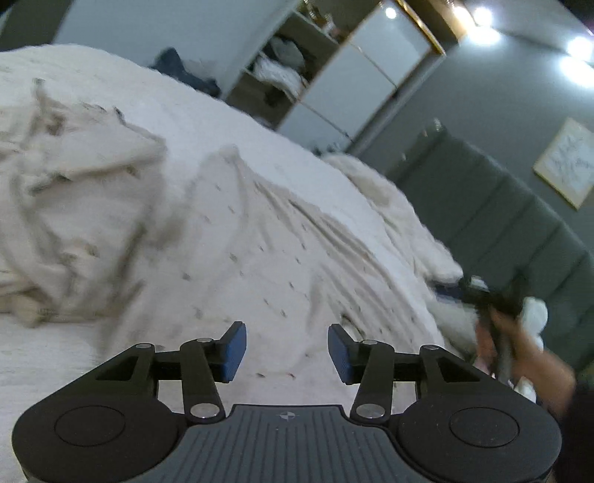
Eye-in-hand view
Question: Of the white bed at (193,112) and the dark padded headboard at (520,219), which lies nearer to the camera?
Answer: The white bed

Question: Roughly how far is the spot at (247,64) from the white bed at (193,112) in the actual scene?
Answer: 123.0 centimetres

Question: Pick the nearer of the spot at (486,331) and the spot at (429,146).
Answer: The spot at (486,331)

